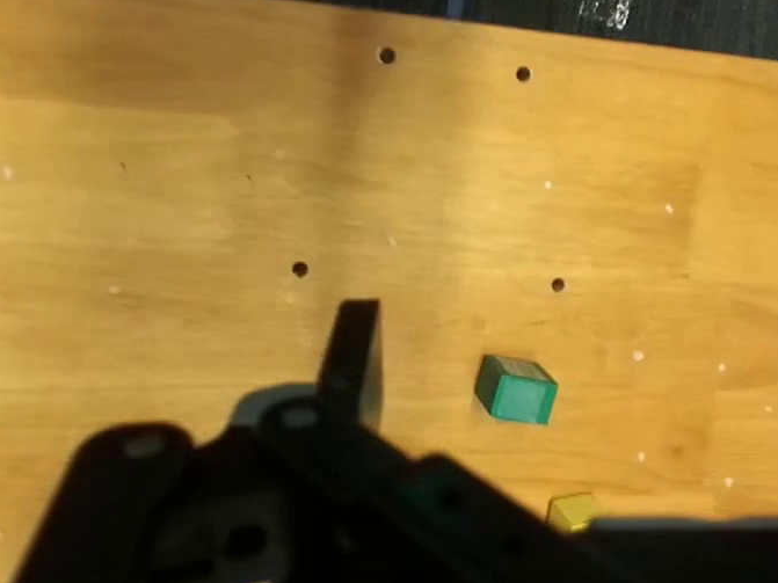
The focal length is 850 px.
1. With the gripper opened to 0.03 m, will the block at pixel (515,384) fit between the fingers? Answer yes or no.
no
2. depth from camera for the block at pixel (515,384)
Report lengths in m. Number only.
0.519
